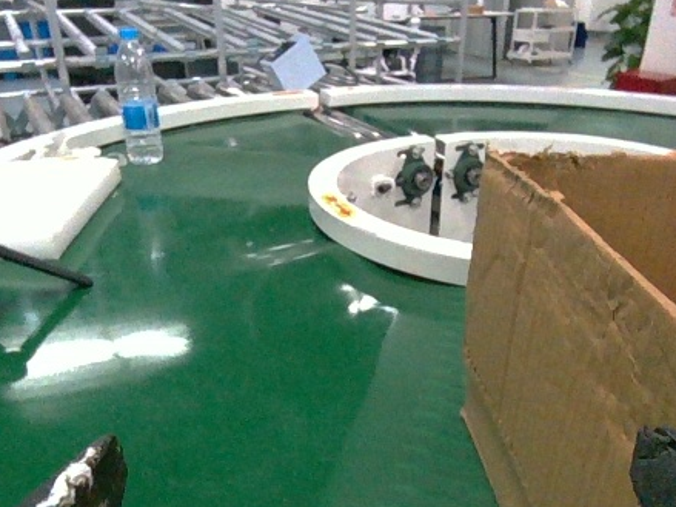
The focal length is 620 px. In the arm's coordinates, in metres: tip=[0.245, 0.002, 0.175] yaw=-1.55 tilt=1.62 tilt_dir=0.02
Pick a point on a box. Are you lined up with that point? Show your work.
Box: pixel (564, 332)
Spot straight below the gripper: below the picture
Gap right in the picture ≈ 0.092 m
Gap up in the picture ≈ 0.160 m
Picture right, in the arm's axes = (cos(yaw), sin(yaw)) = (cos(-1.55), sin(-1.55)) = (0.021, -1.000)
Picture up, in the arm's axes = (-sin(yaw), cos(yaw)) = (1.000, 0.021)
Move = gap right * picture right + gap up * picture up = 0.092 * (0.021, -1.000) + 0.160 * (1.000, 0.021) = (0.162, -0.089) m
New position = tip + move = (0.245, 0.002) + (0.162, -0.089) = (0.407, -0.087) m
Length of the move = sqrt(0.162^2 + (-0.089)^2) = 0.185 m
Lined up (within 0.02 m)? 0.185 >= 0.02, so no
